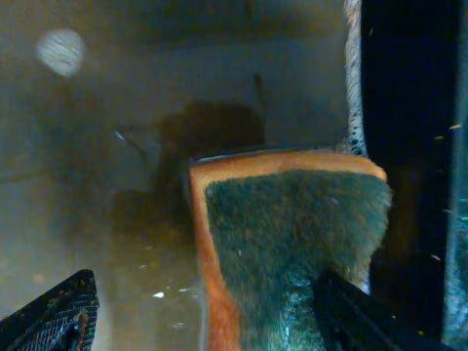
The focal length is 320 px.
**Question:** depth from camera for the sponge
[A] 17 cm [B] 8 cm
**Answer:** [B] 8 cm

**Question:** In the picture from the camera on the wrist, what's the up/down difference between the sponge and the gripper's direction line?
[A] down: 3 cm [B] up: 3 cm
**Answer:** [B] up: 3 cm

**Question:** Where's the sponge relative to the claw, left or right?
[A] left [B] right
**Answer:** [B] right

